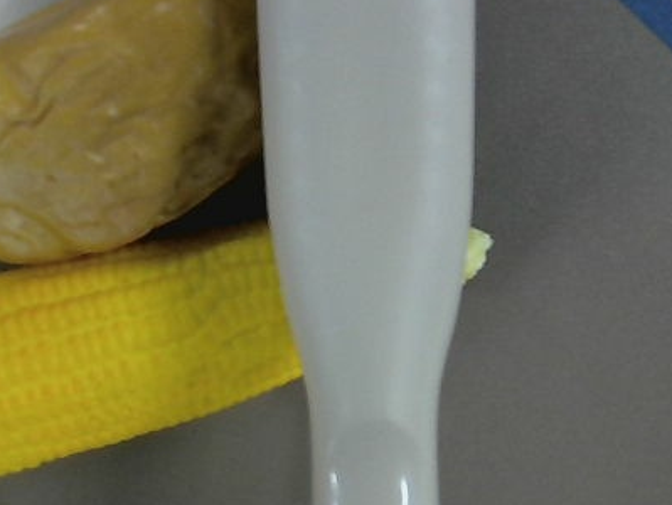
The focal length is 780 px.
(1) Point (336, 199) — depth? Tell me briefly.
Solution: About 127 mm.
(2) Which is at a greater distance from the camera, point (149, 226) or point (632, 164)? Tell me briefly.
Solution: That's point (632, 164).
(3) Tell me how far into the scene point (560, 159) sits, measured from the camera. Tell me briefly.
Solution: Around 223 mm.
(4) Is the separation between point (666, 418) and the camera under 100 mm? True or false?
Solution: False
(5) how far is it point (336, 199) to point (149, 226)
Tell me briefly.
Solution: Roughly 64 mm in a straight line.
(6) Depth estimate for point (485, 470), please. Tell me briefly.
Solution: Somewhere near 230 mm.
